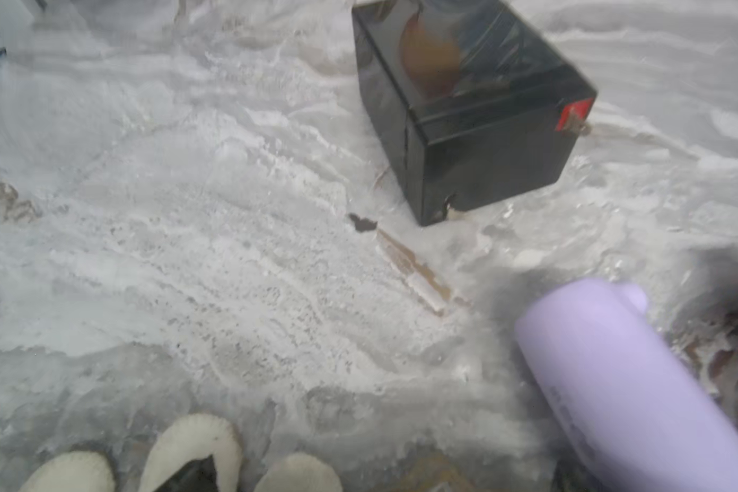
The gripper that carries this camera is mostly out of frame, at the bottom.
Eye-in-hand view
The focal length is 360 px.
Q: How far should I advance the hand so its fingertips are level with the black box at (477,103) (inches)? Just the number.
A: 3.4
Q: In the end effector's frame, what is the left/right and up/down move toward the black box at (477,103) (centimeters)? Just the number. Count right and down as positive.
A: 3.6, -8.3
